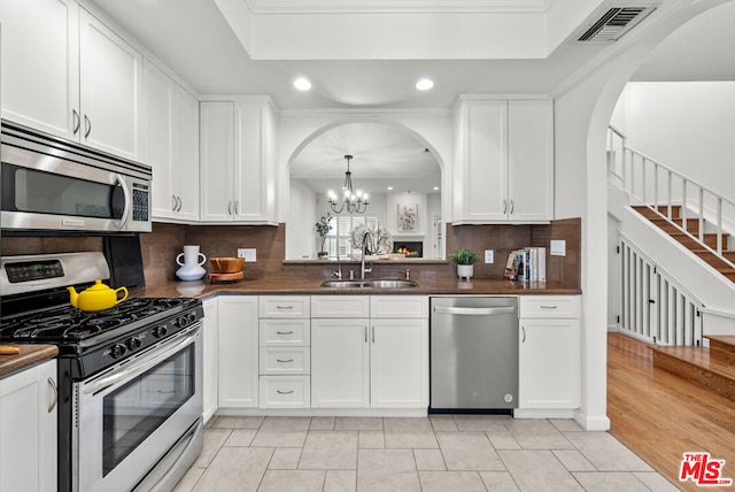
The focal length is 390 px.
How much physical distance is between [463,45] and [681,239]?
13.5 ft

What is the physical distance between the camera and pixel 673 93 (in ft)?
18.5

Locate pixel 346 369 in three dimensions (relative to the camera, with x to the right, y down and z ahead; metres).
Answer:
(-0.15, 0.85, 2.67)

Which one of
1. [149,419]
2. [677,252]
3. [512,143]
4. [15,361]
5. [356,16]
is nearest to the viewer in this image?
[15,361]

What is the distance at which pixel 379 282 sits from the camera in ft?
10.7

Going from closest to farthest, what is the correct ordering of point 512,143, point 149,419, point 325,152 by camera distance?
point 149,419 < point 512,143 < point 325,152

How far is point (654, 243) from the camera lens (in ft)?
15.0

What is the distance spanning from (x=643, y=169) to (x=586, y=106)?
338cm

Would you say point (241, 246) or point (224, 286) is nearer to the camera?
point (224, 286)

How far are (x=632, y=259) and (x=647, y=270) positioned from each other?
231 millimetres

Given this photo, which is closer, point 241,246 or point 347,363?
point 347,363

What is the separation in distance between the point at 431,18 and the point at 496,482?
8.83ft

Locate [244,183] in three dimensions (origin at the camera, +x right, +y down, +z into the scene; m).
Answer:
(-0.98, -0.49, 3.05)

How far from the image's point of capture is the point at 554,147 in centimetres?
300

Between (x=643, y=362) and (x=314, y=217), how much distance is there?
842cm

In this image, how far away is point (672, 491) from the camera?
1.90 metres

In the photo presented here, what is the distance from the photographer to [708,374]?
126 inches

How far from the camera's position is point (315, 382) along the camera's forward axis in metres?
2.68

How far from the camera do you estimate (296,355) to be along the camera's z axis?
8.78 ft

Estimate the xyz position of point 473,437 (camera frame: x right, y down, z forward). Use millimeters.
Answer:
(673, 1211, 2443)

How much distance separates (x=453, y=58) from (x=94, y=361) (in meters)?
2.43

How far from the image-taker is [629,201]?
519 cm

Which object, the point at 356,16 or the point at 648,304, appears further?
the point at 648,304
